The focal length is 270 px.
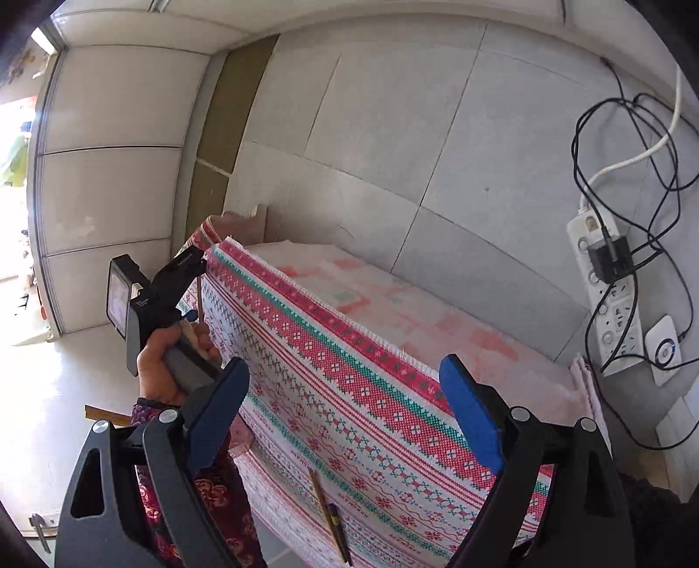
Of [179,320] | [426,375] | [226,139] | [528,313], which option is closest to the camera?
[426,375]

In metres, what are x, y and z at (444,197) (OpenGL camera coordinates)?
(0.147, 0.134, -0.362)

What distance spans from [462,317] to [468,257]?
8.8 centimetres

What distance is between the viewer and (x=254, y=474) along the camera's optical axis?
377 mm

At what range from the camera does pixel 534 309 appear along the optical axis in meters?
0.30

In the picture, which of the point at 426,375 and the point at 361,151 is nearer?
the point at 426,375

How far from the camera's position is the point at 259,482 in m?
0.37

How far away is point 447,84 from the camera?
310mm

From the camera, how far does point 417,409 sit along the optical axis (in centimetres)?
15.8

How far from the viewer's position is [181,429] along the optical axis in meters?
0.06

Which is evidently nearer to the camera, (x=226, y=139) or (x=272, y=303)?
(x=272, y=303)

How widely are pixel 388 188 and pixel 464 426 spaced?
1.309 feet

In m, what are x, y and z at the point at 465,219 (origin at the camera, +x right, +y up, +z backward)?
(0.172, 0.099, -0.349)

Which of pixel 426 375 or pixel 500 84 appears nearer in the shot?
pixel 426 375

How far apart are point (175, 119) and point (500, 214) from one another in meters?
1.12

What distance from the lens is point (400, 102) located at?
36.8 cm

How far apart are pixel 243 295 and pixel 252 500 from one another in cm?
53.9

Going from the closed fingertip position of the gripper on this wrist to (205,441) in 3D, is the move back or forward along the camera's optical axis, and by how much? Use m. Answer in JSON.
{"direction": "back", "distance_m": 0.062}

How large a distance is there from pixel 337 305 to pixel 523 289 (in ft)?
0.84

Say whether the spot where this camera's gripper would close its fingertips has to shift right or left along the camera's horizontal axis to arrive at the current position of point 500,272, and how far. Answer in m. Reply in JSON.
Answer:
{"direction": "right", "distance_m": 0.214}

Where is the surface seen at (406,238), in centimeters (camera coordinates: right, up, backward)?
(9.8, 8.0, -41.6)

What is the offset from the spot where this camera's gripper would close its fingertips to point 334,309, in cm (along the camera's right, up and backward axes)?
(-1.0, 1.9, -9.6)

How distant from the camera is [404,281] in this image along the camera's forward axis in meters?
0.42

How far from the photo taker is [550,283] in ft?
0.93

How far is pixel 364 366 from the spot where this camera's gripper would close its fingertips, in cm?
6.2

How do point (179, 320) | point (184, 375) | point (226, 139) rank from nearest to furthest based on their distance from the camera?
1. point (184, 375)
2. point (179, 320)
3. point (226, 139)

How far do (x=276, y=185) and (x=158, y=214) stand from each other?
2.303ft
